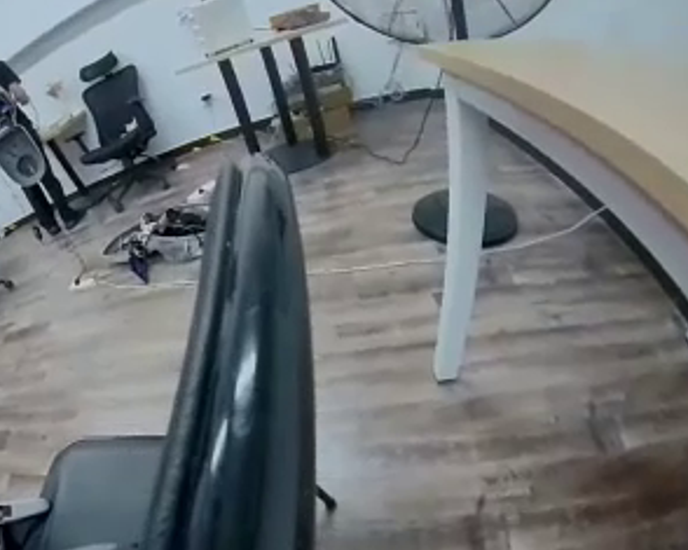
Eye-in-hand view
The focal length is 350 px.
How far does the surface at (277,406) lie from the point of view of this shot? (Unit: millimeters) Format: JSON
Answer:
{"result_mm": 63}
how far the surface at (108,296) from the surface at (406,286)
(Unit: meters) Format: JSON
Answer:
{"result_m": 1.387}
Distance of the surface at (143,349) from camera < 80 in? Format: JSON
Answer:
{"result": true}
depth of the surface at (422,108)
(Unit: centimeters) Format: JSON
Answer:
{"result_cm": 292.2}
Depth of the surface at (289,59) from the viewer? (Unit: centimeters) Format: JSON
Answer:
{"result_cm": 281.5}
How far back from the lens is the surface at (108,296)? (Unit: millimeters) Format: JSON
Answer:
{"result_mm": 1527}
